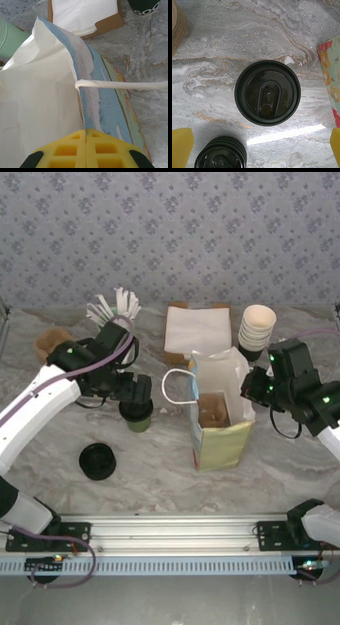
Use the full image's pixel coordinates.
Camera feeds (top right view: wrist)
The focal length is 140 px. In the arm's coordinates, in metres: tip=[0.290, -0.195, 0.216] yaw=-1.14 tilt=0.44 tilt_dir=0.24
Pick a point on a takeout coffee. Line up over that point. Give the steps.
Takeout coffee: at (267, 93)
Where the gripper would land: (255, 111)
Gap right in the image ≈ 0.014 m
Gap up in the image ≈ 0.022 m
Image right, in the arm's axes = (cos(yaw), sin(yaw)) = (cos(-1.14), sin(-1.14)) = (0.418, -0.909)
Image up, in the arm's axes = (-sin(yaw), cos(yaw)) = (0.909, 0.418)
Move = gap right × image right + gap up × image up = 0.014 × (0.418, -0.909) + 0.022 × (0.909, 0.418) = (0.026, -0.004) m
Goal = tip + move = (0.290, -0.195) + (0.026, -0.004) = (0.316, -0.199) m
Length of the move = √(0.026² + (-0.004)²) = 0.026 m
Lined up before moving (within 0.02 m)? 0.026 ≥ 0.02, so no
